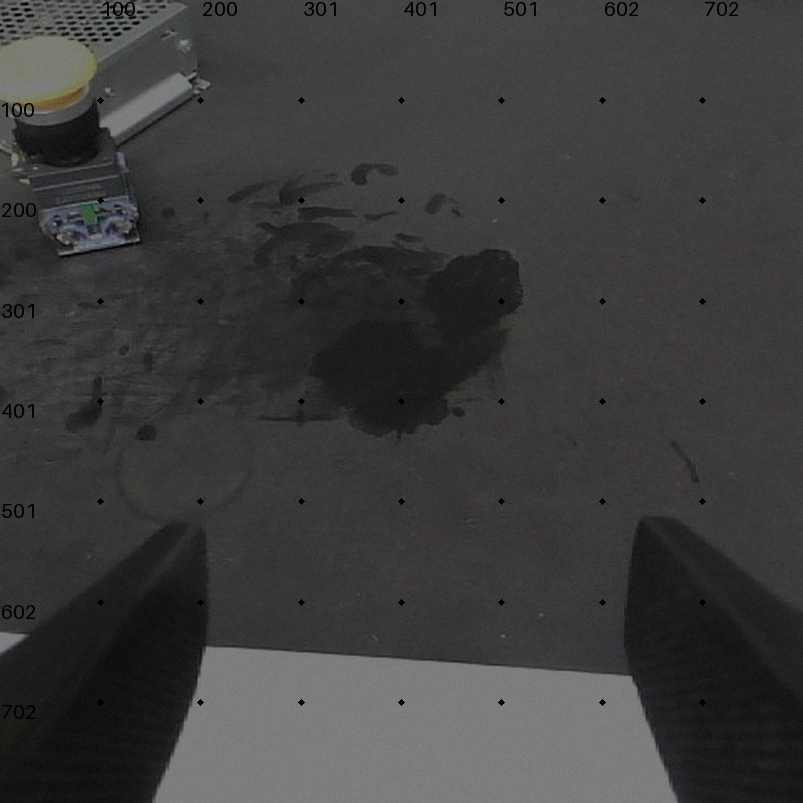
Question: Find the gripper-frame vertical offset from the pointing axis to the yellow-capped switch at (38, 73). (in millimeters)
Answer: Roughly 65 mm up.

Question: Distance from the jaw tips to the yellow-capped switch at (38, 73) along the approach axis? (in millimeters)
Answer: 211 mm.

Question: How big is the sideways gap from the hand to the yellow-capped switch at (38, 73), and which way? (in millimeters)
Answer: For the yellow-capped switch at (38, 73): 131 mm left.

